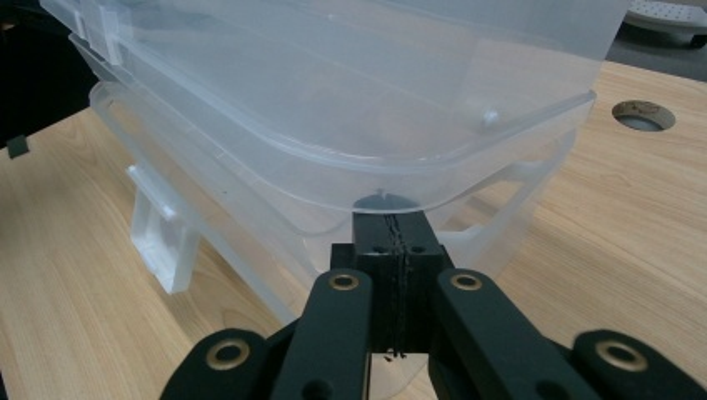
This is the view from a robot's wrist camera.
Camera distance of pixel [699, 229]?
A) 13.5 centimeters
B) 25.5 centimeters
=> B
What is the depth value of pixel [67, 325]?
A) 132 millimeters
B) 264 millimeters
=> B
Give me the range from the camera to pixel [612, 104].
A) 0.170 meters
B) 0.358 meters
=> B
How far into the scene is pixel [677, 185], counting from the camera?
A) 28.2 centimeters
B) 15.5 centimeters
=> A
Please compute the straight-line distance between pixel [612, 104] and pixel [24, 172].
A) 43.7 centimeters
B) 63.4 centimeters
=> B
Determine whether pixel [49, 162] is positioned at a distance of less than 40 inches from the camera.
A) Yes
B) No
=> A
